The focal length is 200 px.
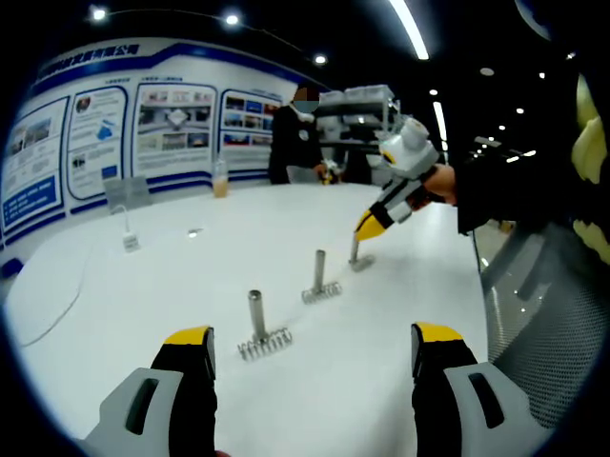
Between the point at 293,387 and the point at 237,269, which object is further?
the point at 237,269

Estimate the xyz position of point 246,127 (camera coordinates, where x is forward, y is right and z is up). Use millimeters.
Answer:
(2177, -782, 1328)

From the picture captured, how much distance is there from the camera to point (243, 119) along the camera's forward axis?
82.97 inches

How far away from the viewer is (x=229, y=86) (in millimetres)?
1787

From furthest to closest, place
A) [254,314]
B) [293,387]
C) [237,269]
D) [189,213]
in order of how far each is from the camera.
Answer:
[189,213]
[237,269]
[254,314]
[293,387]

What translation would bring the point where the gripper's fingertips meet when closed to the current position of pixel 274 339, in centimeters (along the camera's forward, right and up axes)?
(6.1, -3.7, -4.5)

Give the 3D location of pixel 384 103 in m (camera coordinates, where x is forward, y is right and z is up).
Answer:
(1.879, 0.876, 1.521)

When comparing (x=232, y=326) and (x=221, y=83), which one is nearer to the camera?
(x=232, y=326)

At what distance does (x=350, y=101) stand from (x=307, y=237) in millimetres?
2520

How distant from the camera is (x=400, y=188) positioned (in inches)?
11.65

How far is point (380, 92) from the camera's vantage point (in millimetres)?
1888

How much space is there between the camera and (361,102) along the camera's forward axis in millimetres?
2097

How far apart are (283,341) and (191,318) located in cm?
11.0

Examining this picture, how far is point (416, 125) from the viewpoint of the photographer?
21.9 centimetres

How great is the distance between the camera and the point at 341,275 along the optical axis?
30.0 centimetres

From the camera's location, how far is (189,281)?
253 mm

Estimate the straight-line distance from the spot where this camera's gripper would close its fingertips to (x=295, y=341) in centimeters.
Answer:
7.9

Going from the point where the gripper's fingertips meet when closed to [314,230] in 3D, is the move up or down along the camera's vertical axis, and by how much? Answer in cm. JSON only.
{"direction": "up", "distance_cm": 6.6}

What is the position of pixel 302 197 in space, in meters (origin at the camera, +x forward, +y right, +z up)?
(0.909, -0.031, 0.165)

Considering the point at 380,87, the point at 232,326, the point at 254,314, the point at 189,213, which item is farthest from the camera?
the point at 380,87

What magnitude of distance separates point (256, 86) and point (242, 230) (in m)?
2.551

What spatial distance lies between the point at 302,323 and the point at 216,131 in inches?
92.70

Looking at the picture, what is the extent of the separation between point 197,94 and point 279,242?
2215 mm

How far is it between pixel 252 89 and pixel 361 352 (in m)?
2.818

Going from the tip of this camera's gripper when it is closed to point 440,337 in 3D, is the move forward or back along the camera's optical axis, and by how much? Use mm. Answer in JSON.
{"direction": "back", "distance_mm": 37}

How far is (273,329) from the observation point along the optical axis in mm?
190

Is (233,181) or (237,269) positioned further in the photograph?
(233,181)
